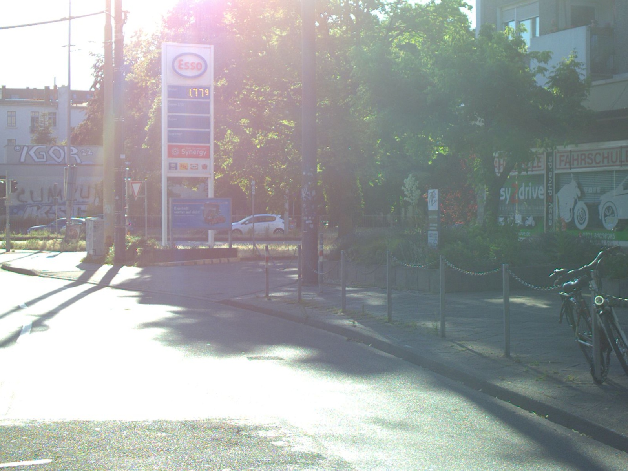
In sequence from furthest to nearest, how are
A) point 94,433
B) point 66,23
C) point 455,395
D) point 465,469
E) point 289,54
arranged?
point 289,54 > point 66,23 > point 455,395 > point 94,433 > point 465,469

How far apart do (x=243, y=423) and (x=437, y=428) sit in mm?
1448

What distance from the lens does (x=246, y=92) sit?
49839 millimetres

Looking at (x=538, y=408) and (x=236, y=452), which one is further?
(x=538, y=408)

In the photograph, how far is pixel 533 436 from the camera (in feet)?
31.8

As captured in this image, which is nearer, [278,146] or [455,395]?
[455,395]

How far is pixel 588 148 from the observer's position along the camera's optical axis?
3229cm

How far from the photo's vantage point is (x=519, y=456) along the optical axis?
889 centimetres

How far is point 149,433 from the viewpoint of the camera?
952 cm

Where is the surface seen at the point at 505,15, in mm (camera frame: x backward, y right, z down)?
(-36467, 5204, -5938)

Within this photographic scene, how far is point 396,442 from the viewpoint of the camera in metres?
9.13

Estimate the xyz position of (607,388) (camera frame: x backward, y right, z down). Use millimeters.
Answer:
(-11138, 2427, 1262)

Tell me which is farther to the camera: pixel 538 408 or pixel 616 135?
pixel 616 135

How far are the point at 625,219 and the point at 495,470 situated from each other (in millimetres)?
23420

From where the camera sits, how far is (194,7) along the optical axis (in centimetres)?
5432

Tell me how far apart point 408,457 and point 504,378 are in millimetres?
3718

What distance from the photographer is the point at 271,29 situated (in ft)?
168

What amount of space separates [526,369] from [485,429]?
10.4 ft

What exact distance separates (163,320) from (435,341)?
18.5 ft

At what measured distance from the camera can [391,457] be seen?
8.66m

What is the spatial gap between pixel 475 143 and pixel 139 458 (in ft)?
68.4

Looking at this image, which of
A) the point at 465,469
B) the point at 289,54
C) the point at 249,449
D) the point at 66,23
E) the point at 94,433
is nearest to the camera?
the point at 465,469

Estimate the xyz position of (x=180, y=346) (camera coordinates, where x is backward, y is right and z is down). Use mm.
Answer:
(-16300, -1616, 1333)
